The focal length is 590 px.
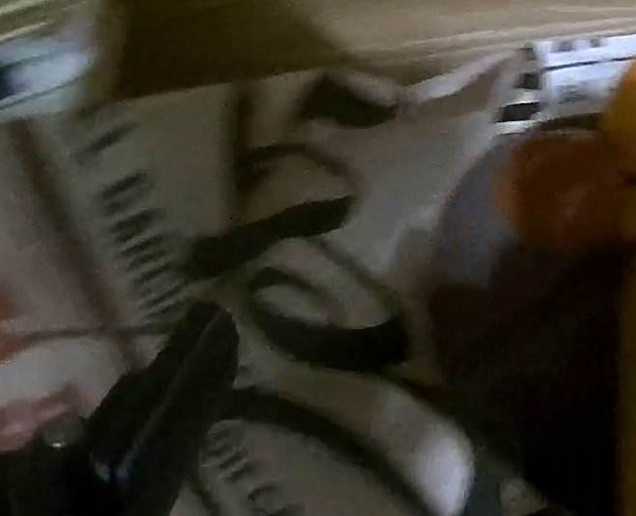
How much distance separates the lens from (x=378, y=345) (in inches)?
8.15

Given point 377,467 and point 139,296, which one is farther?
point 377,467

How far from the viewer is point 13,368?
0.14 meters

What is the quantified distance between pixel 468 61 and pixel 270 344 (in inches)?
6.10

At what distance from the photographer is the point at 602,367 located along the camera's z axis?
6.93 inches

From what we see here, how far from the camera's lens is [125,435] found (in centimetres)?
8.3

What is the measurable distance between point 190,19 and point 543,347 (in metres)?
0.17

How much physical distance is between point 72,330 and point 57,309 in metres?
0.01

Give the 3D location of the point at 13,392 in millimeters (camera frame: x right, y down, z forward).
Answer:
(-86, 40, 147)

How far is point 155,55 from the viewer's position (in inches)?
8.65

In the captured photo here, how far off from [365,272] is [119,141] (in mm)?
124

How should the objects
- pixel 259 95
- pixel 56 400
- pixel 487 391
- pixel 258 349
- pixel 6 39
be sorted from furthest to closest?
1. pixel 258 349
2. pixel 487 391
3. pixel 56 400
4. pixel 259 95
5. pixel 6 39

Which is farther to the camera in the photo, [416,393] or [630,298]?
[416,393]

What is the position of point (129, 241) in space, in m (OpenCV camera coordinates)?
(-0.042, -0.002, 0.129)

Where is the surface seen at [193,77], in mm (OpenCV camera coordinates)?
(-53, -71, 233)

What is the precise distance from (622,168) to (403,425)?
0.413 feet

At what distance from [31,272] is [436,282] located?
0.413 feet

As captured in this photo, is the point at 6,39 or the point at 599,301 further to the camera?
the point at 599,301

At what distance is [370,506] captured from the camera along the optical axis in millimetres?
172

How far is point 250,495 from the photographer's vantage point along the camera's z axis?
0.17 metres

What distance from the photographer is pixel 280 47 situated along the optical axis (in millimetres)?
231

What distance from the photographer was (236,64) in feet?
0.76

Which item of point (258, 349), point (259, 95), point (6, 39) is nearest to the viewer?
point (6, 39)
